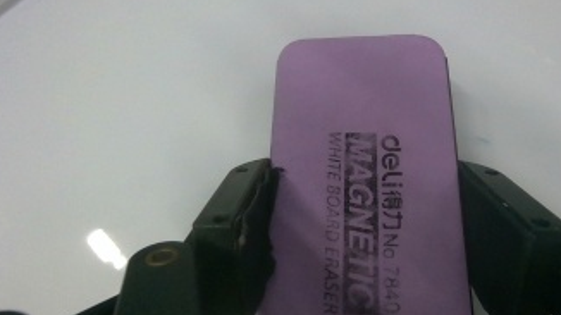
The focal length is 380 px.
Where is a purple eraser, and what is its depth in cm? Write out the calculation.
Pixel: (367, 307)
Edges: (276, 206), (458, 206)
Apparent size = 458 - 276 = 182 px
Real size ~ 4.0 cm
Depth = focal length * real size / apparent size = 380 * 4.0 / 182 = 8.4 cm
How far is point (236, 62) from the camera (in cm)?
14.8
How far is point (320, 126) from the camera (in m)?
0.090
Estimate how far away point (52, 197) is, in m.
0.136
